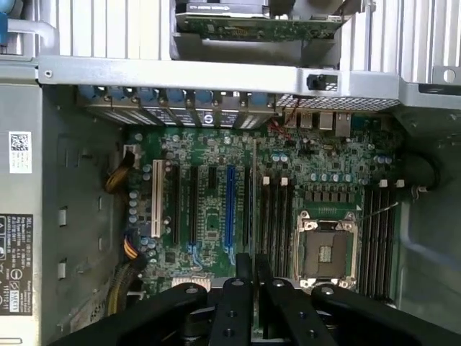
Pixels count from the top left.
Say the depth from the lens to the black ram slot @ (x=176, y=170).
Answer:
12.5 inches.
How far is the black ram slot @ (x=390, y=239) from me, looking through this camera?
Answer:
13.2 inches.
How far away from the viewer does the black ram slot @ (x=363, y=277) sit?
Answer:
13.3 inches.
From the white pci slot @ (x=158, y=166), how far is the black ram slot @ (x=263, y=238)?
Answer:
5.7 inches.
